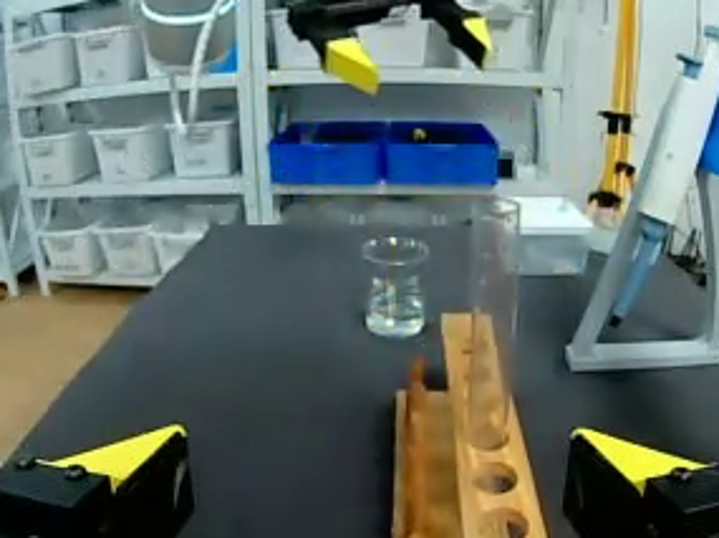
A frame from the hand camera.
Depth-wise, point (626, 74) or point (266, 496): which comes first?
Answer:
Point (266, 496)
How far from the camera would you say point (309, 61) is? A rough figure will do. Write numbers in words.
Answer:
One hundred eighty-seven centimetres
How far does the camera sit from point (102, 74)? A rough figure will do. Write numbers in words.
Answer:
One hundred ninety-two centimetres
Tell me the distance between the camera and point (447, 208). A rough figure will do. Write numbers in words.
Answer:
Two hundred twenty-seven centimetres
Camera distance of point (97, 135)? A rough figure will do. Write numbers in words.
Answer:
One hundred ninety-nine centimetres
Please verify whether the lens is less than 500 centimetres from point (551, 155). Write 1 for yes and 0 for no.
Answer:
1
What's the as-the-crow-flies distance from point (447, 208) to point (97, 135)? A rough figure will do. Write numbers in words.
Answer:
One hundred fifty-four centimetres
